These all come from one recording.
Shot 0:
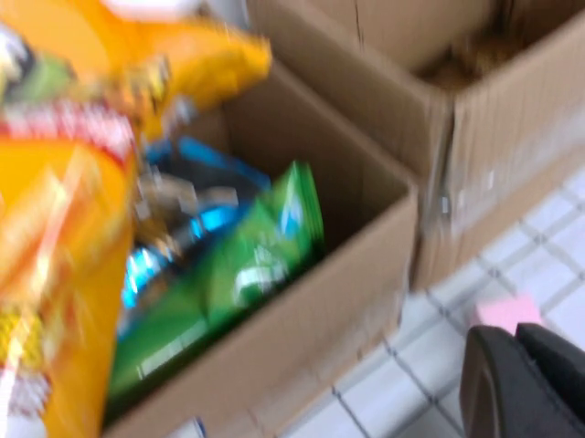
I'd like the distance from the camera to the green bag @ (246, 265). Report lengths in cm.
It's roughly 27.0 cm from the lens.
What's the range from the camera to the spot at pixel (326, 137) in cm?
Estimated at 32.0 cm.
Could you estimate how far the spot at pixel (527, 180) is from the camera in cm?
Estimated at 35.7 cm.
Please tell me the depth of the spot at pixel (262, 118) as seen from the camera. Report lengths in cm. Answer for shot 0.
The depth is 38.1 cm.
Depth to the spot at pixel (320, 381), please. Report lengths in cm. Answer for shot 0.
The spot at pixel (320, 381) sits about 35.1 cm away.
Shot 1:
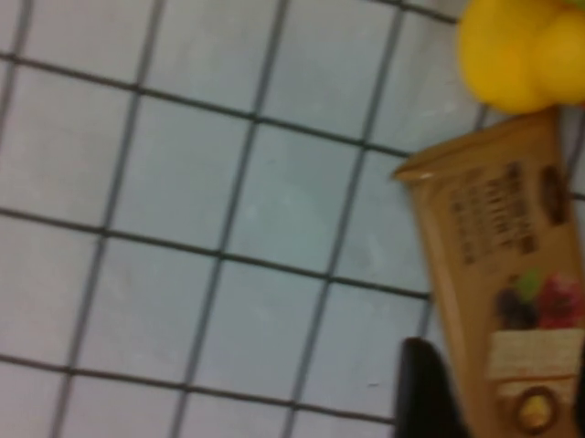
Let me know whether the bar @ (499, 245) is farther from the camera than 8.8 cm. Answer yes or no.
Yes
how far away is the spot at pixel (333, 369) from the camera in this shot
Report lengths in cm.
The spot at pixel (333, 369) sits about 20.8 cm away.
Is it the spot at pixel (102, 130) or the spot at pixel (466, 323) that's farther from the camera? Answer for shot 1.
The spot at pixel (466, 323) is farther.
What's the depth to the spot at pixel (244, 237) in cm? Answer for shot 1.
Close to 19.7 cm.
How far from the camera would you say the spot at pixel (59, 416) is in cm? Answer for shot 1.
Looks like 19.3 cm.
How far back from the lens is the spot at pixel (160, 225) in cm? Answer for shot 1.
Close to 19.2 cm.
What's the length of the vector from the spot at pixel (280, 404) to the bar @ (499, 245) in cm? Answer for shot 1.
Close to 10.3 cm.
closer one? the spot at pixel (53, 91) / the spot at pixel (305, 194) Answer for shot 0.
The spot at pixel (53, 91).
